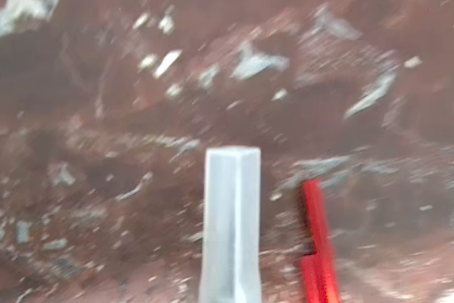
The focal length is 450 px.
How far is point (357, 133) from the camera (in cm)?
21.2
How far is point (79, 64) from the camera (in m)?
0.17
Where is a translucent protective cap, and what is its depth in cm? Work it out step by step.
Location: (230, 213)
Opposite edges: (202, 262), (259, 263)
Span in the image = sqrt((259 - 202)**2 + (263 - 262)**2) = 57 px
True span ~ 1.1 cm
Depth = focal length * true span / span in the image = 450 * 1.1 / 57 = 8.7 cm
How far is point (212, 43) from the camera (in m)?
0.19
